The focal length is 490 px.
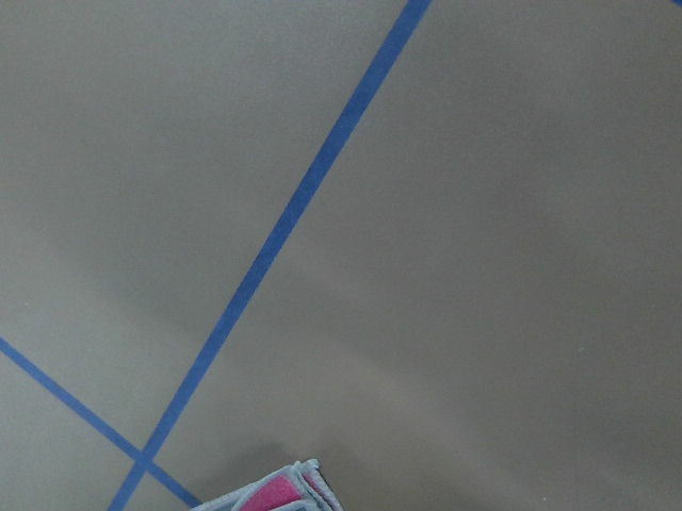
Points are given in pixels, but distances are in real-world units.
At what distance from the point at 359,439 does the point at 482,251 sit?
5.26 inches

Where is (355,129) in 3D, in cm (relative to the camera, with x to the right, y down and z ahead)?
(0.7, -6.6, 25.8)

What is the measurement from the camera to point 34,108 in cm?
31.2

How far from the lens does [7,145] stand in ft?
1.06

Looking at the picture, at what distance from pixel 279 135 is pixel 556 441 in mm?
222

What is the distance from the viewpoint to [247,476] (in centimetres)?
32.1

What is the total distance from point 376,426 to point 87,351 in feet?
0.67

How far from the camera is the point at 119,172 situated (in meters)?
0.30

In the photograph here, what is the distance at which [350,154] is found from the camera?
0.26 metres

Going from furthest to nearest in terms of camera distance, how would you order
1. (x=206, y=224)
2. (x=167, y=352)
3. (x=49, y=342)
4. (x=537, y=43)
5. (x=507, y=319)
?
(x=49, y=342), (x=167, y=352), (x=206, y=224), (x=507, y=319), (x=537, y=43)

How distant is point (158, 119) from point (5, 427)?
0.28m

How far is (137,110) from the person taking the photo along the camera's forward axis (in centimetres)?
29.2

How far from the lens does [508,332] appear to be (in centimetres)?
25.7

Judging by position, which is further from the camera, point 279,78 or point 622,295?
point 279,78

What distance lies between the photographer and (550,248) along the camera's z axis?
0.24m

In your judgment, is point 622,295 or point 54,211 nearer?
point 622,295

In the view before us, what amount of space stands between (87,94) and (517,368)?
0.972ft

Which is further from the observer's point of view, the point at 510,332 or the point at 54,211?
the point at 54,211

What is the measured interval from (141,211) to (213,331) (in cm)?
8.7

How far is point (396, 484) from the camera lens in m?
0.29

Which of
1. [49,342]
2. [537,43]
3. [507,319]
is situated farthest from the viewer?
[49,342]

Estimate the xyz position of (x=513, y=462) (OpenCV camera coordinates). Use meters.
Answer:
(0.094, 0.115, 0.270)

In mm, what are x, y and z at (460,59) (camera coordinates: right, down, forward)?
(58, -94, 238)
